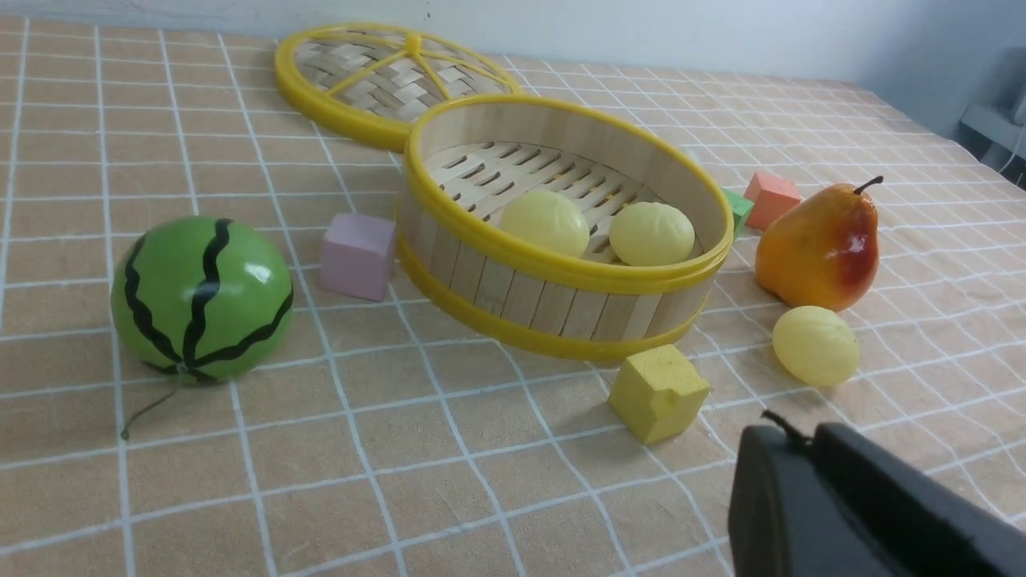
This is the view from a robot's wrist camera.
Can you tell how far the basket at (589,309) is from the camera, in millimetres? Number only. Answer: 408
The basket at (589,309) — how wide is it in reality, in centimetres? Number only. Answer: 19.2
